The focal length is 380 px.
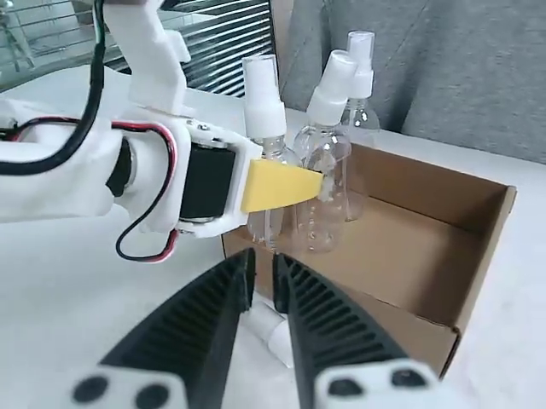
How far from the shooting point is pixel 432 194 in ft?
1.025

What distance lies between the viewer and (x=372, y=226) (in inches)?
12.71

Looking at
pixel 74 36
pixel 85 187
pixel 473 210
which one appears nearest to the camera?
pixel 85 187

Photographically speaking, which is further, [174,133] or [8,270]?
[8,270]

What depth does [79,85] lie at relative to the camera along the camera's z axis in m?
0.653

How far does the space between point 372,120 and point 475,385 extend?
18.9cm

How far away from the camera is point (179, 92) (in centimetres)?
15.8

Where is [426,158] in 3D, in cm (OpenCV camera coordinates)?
(15.4, -4.9, 40.9)

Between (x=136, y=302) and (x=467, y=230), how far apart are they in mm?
258

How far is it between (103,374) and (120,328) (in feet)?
0.634

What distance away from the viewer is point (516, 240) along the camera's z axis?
1.025ft

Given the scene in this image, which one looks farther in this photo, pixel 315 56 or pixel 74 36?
pixel 74 36

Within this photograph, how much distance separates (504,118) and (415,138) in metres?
0.091

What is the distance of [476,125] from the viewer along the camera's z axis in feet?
1.308

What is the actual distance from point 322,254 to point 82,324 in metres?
0.172

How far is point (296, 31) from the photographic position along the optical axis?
47.7cm

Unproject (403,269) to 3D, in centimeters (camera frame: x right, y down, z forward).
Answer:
(9.0, 4.8, 28.3)

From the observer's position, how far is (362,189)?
0.340 metres

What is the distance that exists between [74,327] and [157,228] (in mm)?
139

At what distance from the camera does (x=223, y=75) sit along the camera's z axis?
113.3cm

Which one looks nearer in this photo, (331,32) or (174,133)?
(174,133)

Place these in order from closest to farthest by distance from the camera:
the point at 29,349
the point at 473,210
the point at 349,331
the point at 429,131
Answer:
the point at 349,331, the point at 29,349, the point at 473,210, the point at 429,131

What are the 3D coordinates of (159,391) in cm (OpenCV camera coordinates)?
(-2.2, 3.4, 7.1)
